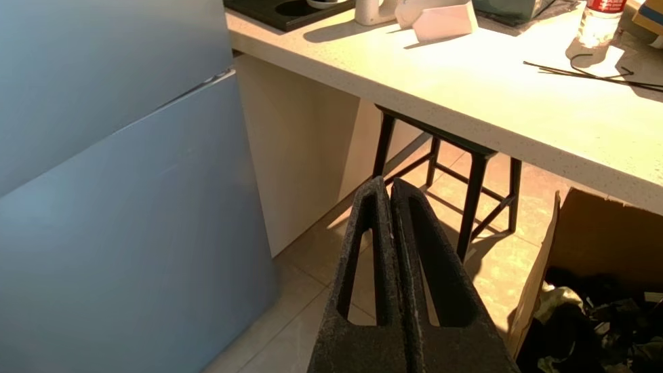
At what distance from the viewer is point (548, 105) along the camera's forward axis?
25.36 inches

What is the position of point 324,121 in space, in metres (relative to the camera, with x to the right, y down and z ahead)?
(-0.024, -0.191, 1.316)

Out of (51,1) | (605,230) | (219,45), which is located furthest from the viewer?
(605,230)

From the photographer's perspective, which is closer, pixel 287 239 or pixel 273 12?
pixel 273 12

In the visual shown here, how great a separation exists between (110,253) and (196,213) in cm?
18.9

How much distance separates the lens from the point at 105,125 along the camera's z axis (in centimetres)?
73.5

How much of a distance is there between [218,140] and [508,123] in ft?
1.892

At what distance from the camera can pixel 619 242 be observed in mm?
1140

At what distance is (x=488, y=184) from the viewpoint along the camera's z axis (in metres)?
1.781

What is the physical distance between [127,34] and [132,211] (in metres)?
0.314

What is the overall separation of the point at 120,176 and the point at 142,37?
0.781 feet

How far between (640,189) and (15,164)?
0.854 metres

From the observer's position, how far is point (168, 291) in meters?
0.976

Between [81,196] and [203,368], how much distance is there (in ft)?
2.209

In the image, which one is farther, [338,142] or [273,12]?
[338,142]

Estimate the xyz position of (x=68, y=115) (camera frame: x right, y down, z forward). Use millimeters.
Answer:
(-400, -107, 683)

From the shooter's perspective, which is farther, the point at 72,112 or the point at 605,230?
the point at 605,230

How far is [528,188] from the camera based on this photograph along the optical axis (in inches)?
68.86

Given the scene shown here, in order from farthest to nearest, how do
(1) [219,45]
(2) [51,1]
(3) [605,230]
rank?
(3) [605,230] → (1) [219,45] → (2) [51,1]

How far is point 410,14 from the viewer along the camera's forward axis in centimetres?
85.0

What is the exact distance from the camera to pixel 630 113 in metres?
0.620

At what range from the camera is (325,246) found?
1.537m

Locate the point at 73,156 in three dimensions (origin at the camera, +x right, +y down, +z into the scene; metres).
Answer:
(-0.408, -0.046, 0.706)
